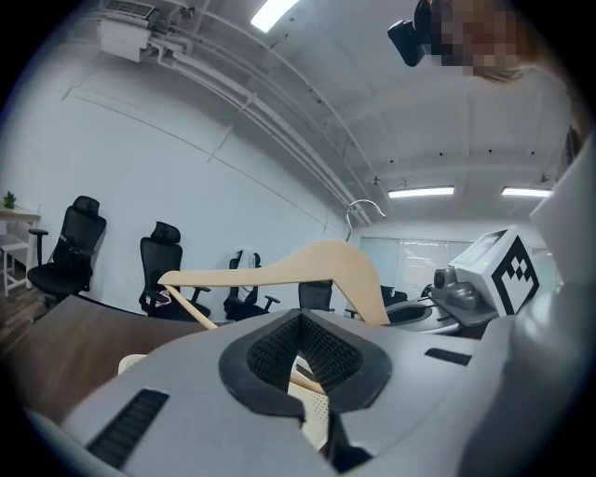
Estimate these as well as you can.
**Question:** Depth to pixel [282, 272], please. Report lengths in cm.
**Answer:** ~13.6cm

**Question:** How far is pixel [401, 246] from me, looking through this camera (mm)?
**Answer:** ~2973mm

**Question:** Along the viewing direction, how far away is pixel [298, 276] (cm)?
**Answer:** ~13.5cm

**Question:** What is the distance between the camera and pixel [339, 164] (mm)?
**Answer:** ~2993mm

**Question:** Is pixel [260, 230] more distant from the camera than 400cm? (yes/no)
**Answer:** No

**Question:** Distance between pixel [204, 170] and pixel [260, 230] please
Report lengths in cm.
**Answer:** ~110.2cm

